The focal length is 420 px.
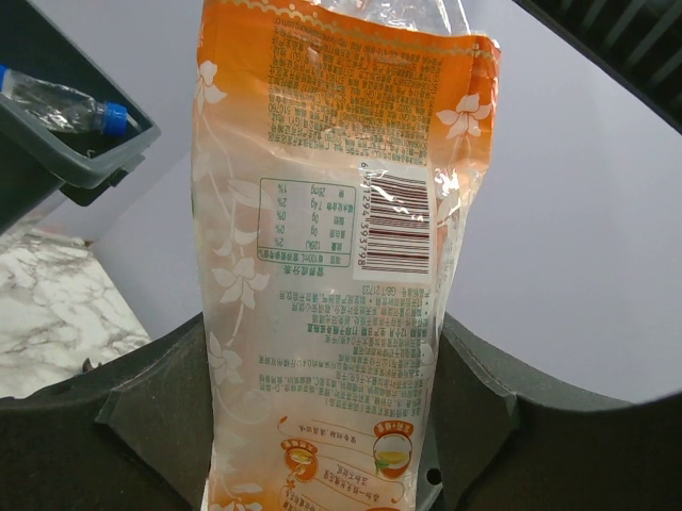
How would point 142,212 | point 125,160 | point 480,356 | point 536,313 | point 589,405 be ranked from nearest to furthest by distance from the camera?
point 589,405, point 480,356, point 125,160, point 536,313, point 142,212

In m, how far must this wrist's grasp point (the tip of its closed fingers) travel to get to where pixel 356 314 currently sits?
0.044

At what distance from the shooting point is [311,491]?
113mm

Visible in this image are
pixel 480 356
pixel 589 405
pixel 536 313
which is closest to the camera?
pixel 589 405

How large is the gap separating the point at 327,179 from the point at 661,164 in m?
0.779

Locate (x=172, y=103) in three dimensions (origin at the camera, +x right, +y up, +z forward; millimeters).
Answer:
(-315, 286, 756)

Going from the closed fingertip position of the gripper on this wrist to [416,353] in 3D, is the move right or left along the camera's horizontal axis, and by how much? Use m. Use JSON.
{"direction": "right", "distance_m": 0.026}

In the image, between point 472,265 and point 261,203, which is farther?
point 472,265

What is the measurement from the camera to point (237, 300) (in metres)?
0.107

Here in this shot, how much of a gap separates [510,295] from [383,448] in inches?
25.63

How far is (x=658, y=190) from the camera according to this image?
667mm

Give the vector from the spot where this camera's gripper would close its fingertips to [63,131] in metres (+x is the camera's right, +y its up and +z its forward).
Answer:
(-0.255, 0.139, 0.235)

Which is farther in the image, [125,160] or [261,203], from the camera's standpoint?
[125,160]

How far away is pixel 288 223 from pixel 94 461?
0.202ft

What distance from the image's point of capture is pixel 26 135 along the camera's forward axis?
200mm

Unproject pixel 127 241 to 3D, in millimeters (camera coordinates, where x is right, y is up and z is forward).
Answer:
(-464, 42, 886)

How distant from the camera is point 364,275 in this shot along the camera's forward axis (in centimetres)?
10.6

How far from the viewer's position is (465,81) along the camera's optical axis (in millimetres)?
112

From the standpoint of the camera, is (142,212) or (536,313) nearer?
(536,313)

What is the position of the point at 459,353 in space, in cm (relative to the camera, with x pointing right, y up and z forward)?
(2.7, -2.2, 9.7)

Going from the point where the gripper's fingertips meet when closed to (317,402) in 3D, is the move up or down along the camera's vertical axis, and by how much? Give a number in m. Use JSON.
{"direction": "down", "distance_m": 0.018}

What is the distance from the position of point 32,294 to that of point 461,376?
73.4 centimetres

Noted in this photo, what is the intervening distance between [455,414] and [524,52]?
0.802 metres

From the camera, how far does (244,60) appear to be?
0.321ft

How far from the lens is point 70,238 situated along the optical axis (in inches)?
32.49

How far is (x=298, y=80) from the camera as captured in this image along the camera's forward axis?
0.102 metres

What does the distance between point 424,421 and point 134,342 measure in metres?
0.759
